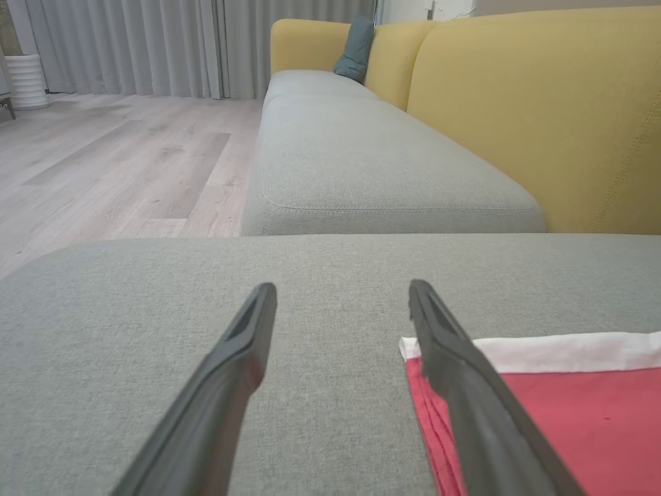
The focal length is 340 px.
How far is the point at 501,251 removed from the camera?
37.4 cm

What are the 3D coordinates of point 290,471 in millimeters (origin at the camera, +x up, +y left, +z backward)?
(-114, 21, -166)

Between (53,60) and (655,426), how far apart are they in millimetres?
4344

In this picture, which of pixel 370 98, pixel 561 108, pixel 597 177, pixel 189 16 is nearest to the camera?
pixel 597 177

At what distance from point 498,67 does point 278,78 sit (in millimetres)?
1521

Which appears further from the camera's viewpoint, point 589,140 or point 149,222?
point 149,222

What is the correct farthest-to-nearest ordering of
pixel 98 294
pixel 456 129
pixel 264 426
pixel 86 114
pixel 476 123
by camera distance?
pixel 86 114
pixel 456 129
pixel 476 123
pixel 98 294
pixel 264 426

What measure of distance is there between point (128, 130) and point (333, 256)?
2.352 metres

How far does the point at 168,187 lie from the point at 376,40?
1.458m

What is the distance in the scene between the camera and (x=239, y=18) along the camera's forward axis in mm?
3104

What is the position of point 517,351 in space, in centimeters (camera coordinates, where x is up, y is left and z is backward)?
(-7.0, -12.7, -22.0)

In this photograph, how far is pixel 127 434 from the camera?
181 millimetres

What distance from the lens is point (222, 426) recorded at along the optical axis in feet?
0.213

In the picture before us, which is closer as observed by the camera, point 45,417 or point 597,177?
point 45,417

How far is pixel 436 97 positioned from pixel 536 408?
1227 mm

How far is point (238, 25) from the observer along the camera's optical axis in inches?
123.16

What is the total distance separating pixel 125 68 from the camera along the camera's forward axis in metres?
3.184

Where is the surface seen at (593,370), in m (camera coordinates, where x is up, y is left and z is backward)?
(-0.079, -0.171, -0.205)

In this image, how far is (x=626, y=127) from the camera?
1.707 ft

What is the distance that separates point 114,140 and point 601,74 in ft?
7.340

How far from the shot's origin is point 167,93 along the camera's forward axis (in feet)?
10.899

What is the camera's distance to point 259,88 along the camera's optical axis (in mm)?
3402

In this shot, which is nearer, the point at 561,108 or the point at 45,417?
the point at 45,417
